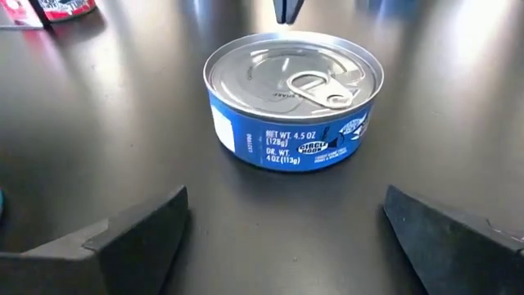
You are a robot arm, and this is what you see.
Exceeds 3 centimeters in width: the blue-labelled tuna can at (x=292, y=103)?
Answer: Yes
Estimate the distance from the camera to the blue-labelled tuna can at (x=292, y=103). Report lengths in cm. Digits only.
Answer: 11.2
